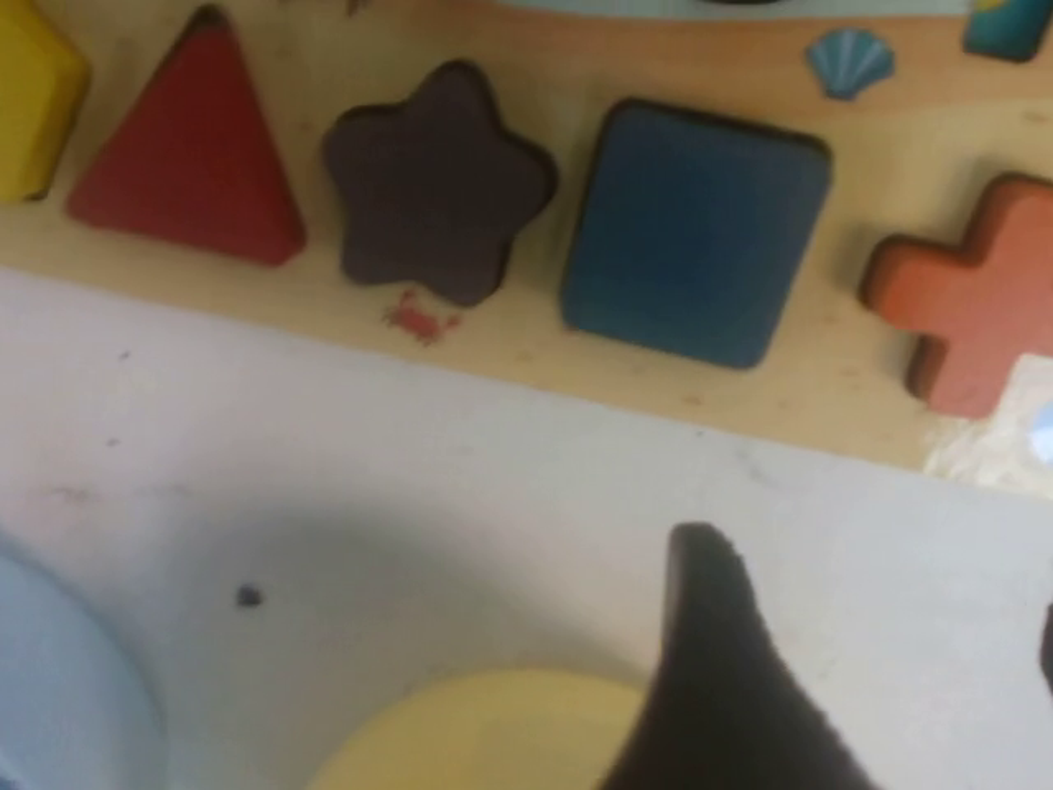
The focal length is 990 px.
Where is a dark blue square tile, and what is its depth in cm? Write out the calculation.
Pixel: (691, 231)
Endpoints: (665, 350), (725, 117)
Apparent span = √((725 − 665)² + (350 − 117)²) = 241 px
Actual span ≈ 3.5 cm
Distance from the camera = focal length × actual span ÷ apparent span = 990 × 3.5 ÷ 241 = 14.4 cm
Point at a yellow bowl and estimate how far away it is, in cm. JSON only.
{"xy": [479, 731], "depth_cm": 19.4}
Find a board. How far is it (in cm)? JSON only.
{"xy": [691, 397], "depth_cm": 16.7}
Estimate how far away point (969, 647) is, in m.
0.181
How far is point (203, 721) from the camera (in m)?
0.209
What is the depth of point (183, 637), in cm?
20.1
